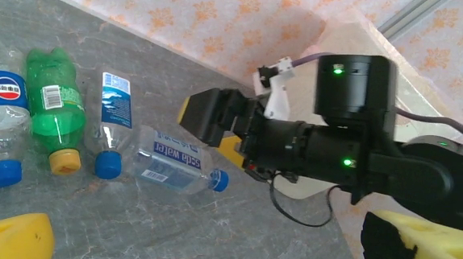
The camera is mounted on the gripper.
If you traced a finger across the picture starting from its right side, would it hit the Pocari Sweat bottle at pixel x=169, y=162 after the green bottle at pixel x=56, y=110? no
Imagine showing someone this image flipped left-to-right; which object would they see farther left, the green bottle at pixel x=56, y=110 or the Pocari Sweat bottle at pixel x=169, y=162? the Pocari Sweat bottle
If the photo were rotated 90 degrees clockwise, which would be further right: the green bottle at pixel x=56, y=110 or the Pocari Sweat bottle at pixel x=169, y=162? the green bottle
